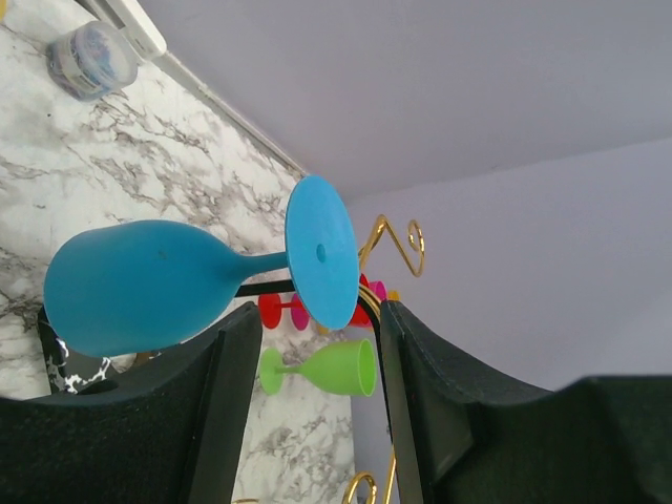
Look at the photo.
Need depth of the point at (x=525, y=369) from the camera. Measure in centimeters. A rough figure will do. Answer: 88 centimeters
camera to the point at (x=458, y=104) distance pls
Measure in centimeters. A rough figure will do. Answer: 72 centimeters
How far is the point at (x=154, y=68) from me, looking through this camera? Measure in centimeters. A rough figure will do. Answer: 52 centimeters
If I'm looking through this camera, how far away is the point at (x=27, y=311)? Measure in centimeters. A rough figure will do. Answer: 34 centimeters
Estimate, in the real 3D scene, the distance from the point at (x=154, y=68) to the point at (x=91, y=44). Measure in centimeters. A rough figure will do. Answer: 15 centimeters
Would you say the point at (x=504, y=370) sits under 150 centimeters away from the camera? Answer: yes
